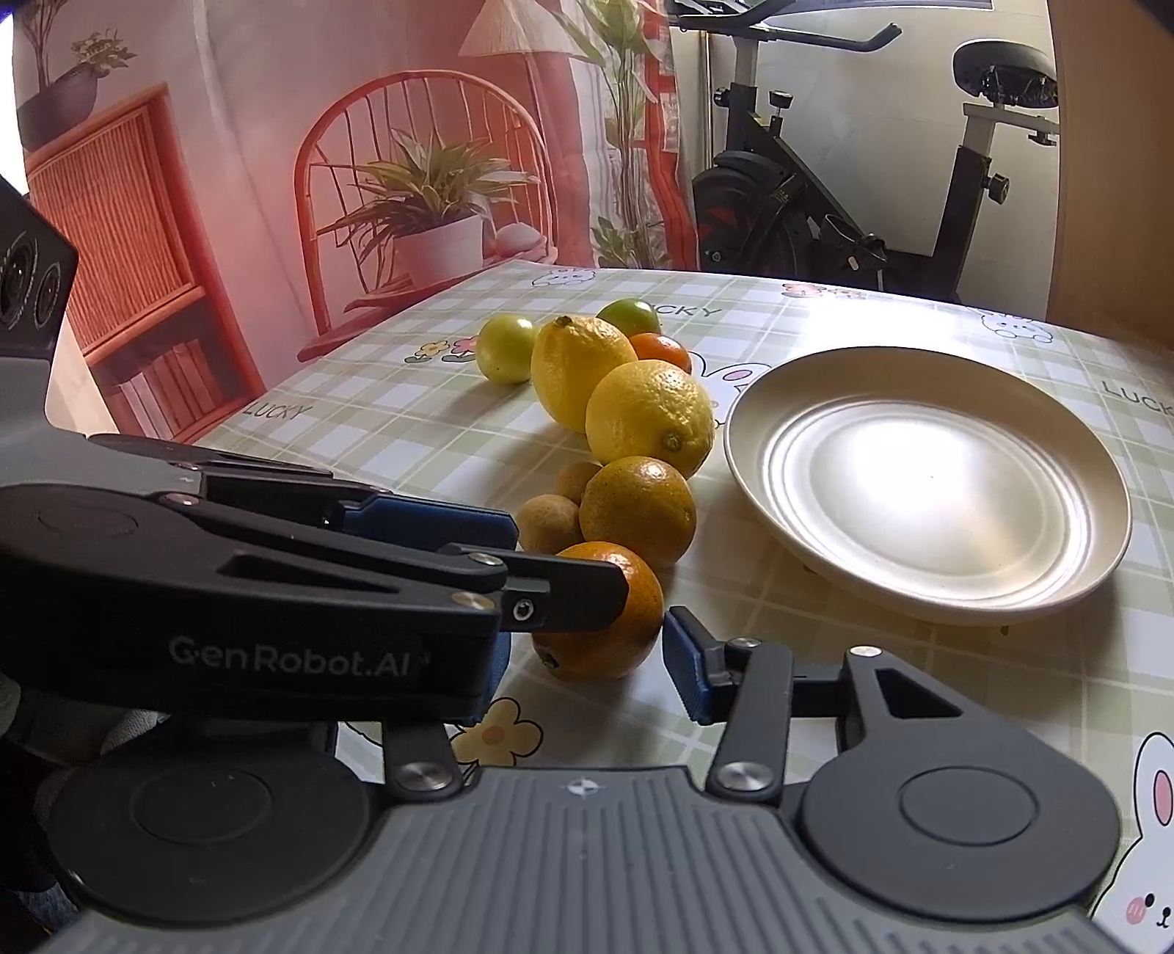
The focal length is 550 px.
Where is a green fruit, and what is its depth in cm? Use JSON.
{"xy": [507, 336], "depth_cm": 34.1}
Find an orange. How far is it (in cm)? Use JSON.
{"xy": [609, 654], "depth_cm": 15.2}
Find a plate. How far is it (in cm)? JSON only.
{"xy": [931, 481], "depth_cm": 21.4}
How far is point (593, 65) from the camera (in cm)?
79.0
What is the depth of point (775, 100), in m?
0.923
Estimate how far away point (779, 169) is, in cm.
102.0
